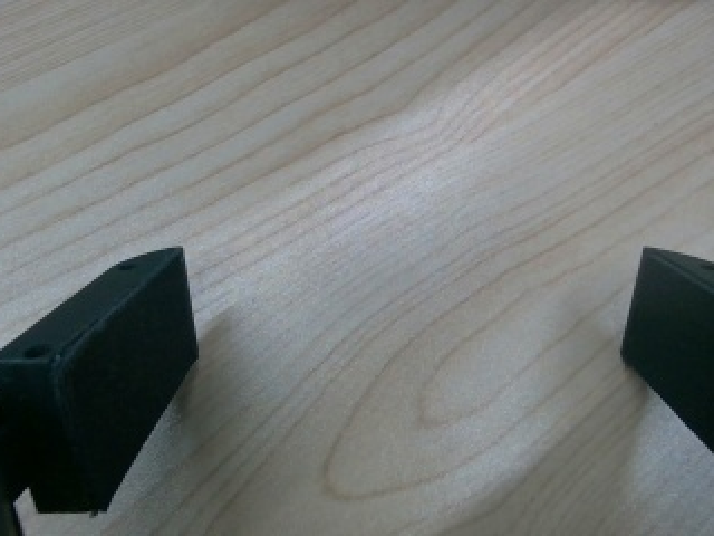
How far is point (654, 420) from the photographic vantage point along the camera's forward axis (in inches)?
2.47

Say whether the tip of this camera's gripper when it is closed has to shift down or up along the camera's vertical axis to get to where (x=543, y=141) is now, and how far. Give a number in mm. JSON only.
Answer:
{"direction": "up", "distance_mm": 29}

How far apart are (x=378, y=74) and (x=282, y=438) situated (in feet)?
0.210

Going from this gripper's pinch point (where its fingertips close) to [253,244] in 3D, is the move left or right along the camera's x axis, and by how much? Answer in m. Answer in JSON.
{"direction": "left", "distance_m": 0.028}

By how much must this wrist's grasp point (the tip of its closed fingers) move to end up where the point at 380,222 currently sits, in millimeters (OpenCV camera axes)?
(-9, -15, -38)

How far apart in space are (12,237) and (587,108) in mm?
97

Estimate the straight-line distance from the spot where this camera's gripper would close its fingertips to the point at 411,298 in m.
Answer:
0.044

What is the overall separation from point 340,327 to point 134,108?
53 millimetres

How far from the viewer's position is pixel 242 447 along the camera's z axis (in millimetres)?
61

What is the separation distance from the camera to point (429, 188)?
78mm

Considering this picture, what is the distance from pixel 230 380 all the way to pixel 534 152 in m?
0.060

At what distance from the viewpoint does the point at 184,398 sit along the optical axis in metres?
0.064

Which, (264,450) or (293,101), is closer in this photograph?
(264,450)

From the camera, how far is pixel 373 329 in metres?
0.068

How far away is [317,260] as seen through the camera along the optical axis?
0.237 ft

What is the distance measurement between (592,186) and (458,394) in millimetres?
42

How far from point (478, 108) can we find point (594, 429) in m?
0.055

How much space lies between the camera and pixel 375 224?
2.94 inches

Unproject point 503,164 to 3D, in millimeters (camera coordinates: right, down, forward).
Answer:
(24, -17, 80)

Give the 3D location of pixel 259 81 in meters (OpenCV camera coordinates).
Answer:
(-0.017, -0.033, 0.087)

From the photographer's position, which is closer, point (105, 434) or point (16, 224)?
point (105, 434)

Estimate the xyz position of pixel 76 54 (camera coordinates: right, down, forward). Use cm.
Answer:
(-5.1, -3.9, 8.9)

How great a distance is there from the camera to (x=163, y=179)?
0.078 metres

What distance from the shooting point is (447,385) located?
0.212ft

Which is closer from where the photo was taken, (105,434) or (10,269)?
(105,434)
